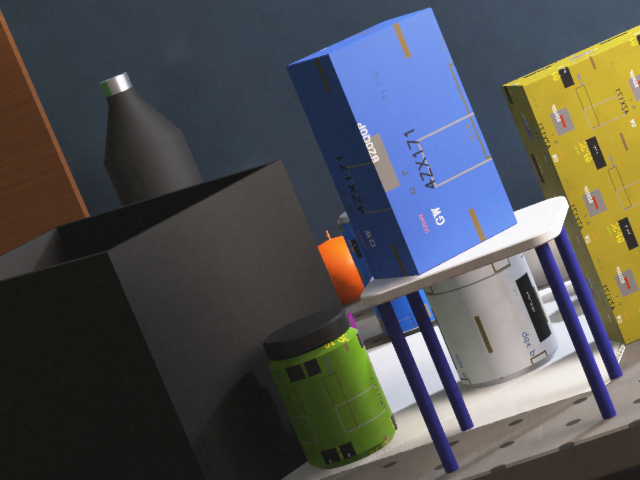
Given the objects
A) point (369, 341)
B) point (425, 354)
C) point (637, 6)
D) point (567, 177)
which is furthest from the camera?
point (637, 6)

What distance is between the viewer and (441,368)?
1628mm

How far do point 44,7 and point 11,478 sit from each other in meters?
0.727

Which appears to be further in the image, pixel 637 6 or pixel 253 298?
pixel 637 6

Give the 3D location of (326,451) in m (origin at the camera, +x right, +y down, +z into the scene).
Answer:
(0.005, 0.159, 1.676)

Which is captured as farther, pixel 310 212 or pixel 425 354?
pixel 310 212

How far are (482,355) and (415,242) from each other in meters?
0.232

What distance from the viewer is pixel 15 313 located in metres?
1.740

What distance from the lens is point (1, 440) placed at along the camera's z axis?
1.817 m

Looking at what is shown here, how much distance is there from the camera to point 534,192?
7.665ft

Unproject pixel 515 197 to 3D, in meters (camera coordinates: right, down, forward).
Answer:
(0.206, -0.045, 2.342)

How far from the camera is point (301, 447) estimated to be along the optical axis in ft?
5.702

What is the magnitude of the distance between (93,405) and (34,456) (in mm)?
105

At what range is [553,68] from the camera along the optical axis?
168.6cm

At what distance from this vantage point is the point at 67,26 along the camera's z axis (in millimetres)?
2400

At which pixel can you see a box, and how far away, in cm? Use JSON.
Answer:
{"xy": [402, 145], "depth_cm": 151.6}

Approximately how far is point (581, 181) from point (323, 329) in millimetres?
223

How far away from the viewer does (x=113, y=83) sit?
2286 mm
